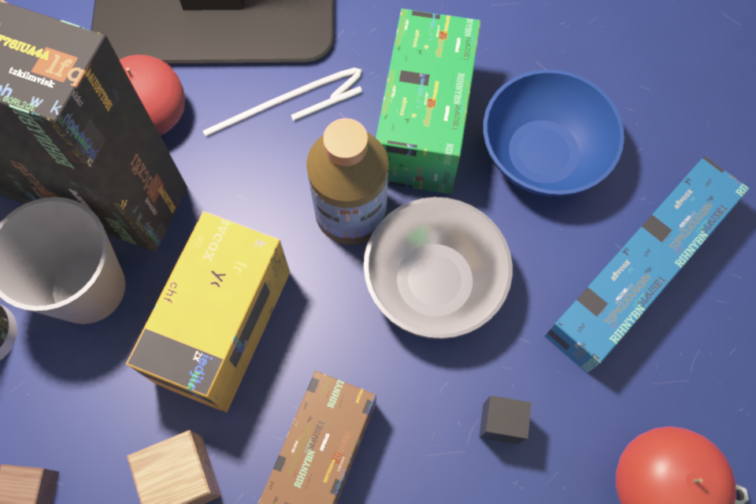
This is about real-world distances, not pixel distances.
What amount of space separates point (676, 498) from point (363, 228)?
0.964 feet

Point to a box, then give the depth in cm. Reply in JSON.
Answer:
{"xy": [646, 264], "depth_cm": 59.2}

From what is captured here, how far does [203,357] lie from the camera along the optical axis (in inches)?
20.90

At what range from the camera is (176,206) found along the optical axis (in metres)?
0.65

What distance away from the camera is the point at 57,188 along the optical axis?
565 millimetres

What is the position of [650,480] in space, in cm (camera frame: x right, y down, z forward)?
(18.1, 15.2, 51.4)

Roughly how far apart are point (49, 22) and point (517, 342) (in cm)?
40.0

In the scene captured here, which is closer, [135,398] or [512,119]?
[135,398]

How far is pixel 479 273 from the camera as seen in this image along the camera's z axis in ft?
2.04

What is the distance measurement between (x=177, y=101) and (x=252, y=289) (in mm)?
192

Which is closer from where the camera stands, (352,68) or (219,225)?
(219,225)

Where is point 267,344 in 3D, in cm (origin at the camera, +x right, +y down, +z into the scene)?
(-8.7, 7.3, 61.1)

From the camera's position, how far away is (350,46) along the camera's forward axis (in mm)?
705

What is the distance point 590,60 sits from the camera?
2.302ft

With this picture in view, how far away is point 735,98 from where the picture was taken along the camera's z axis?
689mm

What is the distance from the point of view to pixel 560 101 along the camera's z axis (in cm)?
66.7

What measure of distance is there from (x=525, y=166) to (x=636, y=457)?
256 millimetres

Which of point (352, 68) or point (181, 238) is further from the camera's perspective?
point (352, 68)
